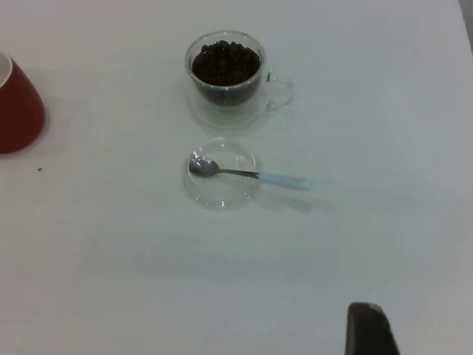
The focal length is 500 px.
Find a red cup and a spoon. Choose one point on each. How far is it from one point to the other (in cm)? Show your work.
Red cup: at (22, 114), depth ≈ 54.0 cm
Spoon: at (204, 167), depth ≈ 54.9 cm
Offset across the image ≈ 20.3 cm
Depth offset = 54.9 - 54.0 = 0.9 cm
Total distance = √(offset across the image² + depth offset²) = √(20.3² + 0.9²) = 20.3 cm
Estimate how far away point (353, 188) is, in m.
0.54
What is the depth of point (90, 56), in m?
0.64
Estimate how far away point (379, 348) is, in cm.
10.0
